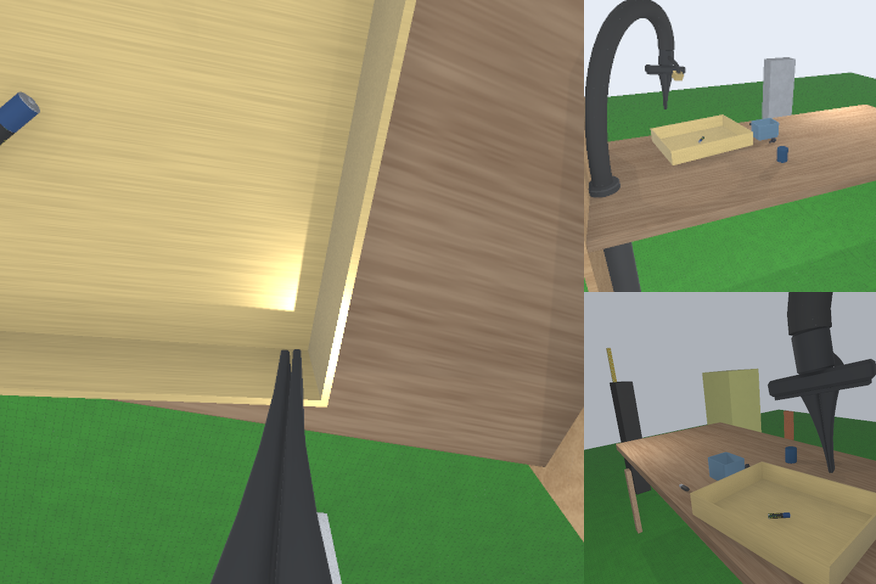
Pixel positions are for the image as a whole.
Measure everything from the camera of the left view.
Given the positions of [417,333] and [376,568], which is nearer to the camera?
[417,333]

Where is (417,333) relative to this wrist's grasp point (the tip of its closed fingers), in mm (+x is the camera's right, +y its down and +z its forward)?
(78, 4, 172)

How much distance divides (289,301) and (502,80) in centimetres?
16.1

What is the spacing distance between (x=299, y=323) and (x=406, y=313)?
0.065 m

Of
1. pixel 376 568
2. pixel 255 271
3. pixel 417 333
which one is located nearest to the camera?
pixel 255 271

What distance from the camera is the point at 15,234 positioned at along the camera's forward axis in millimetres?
257

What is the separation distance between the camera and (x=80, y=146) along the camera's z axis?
0.242 meters

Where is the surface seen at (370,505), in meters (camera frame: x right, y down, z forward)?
(0.260, 0.706, 1.662)

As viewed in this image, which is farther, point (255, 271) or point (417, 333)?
point (417, 333)

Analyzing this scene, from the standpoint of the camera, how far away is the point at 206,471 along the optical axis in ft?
4.972

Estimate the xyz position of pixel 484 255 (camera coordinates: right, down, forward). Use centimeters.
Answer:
(11.4, -2.1, 29.3)

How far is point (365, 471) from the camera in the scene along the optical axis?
1.593 metres

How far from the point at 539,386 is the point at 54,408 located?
4.297 ft

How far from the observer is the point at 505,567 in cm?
190.0

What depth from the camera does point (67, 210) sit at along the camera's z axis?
0.834 feet

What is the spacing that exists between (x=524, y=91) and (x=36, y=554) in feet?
5.965

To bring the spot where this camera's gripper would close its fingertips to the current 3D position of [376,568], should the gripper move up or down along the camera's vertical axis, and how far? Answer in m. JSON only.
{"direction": "down", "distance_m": 0.973}

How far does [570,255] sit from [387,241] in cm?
11.8

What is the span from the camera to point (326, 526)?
1599mm

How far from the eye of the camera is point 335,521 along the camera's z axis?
167.3 cm

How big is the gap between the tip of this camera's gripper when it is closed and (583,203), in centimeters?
23.6

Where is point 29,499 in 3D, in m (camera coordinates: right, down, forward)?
(-0.732, 0.582, 1.483)

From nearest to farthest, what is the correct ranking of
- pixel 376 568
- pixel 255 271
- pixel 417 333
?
1. pixel 255 271
2. pixel 417 333
3. pixel 376 568

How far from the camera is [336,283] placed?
0.250 meters

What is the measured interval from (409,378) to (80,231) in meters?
0.211
